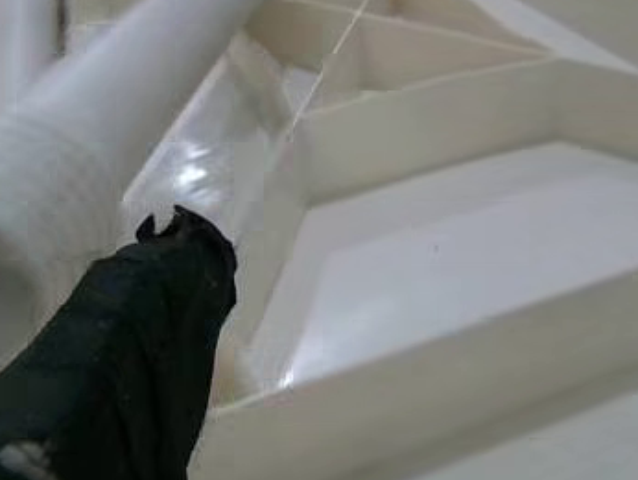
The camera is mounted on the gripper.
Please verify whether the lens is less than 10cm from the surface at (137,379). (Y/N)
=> Y
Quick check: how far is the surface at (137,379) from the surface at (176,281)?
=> 1.5cm
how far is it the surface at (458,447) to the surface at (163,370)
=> 9.0cm
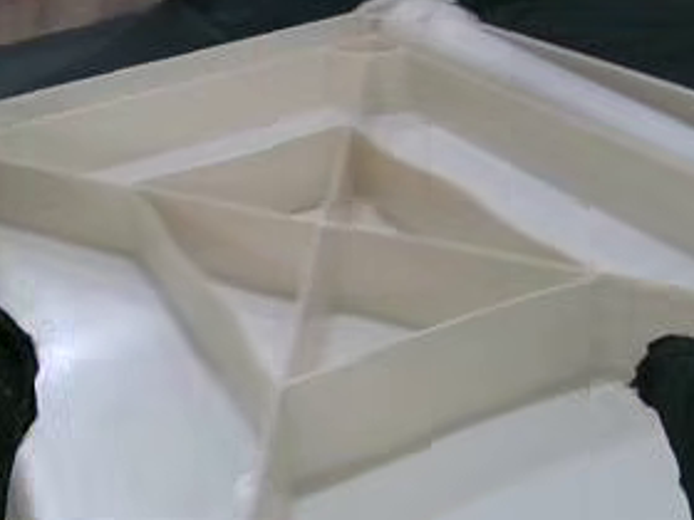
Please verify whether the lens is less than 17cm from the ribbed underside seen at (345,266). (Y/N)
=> N
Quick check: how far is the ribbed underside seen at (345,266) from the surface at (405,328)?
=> 2.9cm
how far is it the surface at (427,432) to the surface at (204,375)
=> 8.4cm
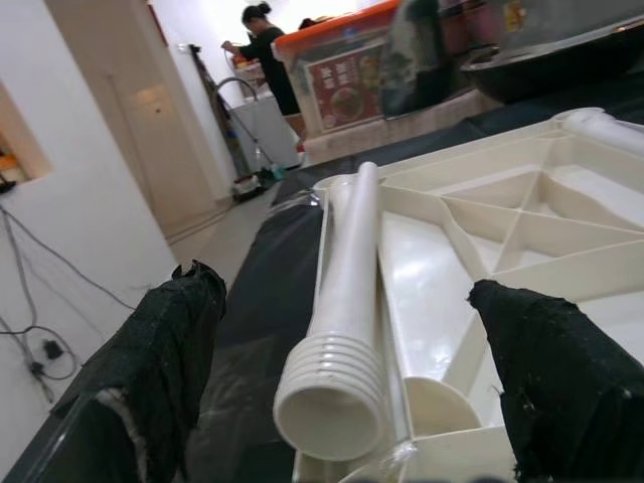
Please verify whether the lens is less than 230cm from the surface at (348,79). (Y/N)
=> Y
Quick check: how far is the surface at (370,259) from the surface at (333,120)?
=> 90.5cm
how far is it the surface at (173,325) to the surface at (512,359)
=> 6.8cm
